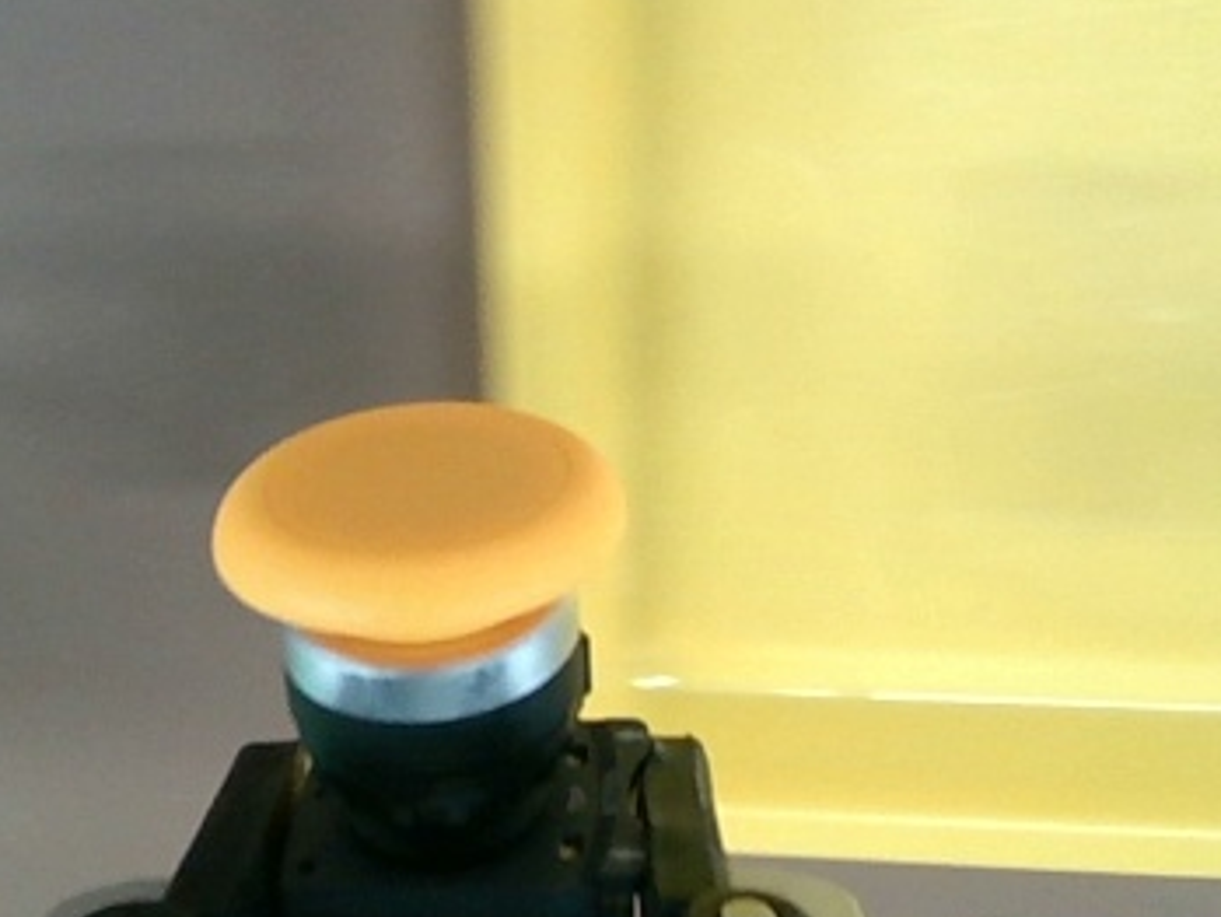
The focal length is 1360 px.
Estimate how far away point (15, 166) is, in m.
0.289
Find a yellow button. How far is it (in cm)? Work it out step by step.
Location: (404, 523)
Edge pixels: (215, 525), (620, 525)
Apparent span = 620 − 215 = 405 px
Physical span ≈ 3.8 cm
Depth = focal length × physical span ÷ apparent span = 1360 × 3.8 ÷ 405 = 12.8 cm
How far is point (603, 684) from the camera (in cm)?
31.6
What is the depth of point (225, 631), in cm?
33.3
